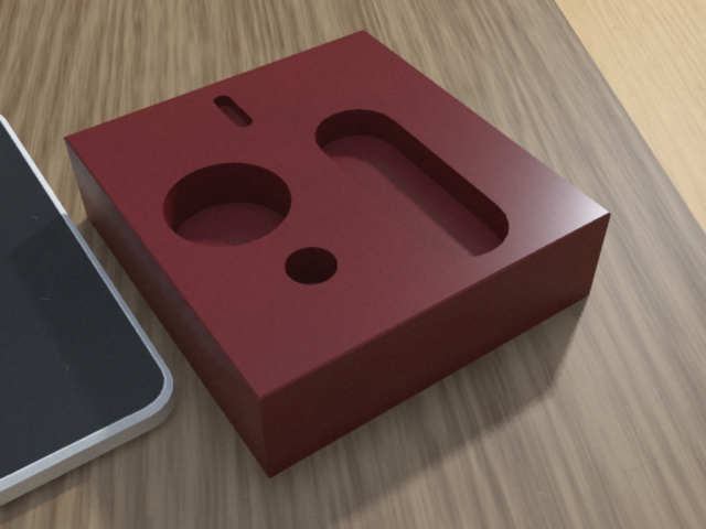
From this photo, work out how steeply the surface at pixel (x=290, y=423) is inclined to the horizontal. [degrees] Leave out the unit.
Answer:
90
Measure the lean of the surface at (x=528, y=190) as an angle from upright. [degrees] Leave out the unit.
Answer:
90
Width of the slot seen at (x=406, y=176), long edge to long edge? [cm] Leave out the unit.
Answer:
2.5
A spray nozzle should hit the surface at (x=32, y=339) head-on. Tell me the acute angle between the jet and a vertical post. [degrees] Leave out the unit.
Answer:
0
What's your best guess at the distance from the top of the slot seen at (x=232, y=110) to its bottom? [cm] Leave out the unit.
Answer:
0.4
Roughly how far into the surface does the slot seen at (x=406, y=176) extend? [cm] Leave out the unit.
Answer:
1.0
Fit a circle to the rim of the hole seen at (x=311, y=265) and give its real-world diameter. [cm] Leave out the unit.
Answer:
1.3
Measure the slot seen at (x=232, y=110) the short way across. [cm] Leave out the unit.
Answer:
0.5
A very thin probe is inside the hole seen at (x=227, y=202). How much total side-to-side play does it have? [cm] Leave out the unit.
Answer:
3.4
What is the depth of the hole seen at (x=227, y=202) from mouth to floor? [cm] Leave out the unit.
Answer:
1.5
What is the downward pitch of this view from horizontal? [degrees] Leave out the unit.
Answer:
45
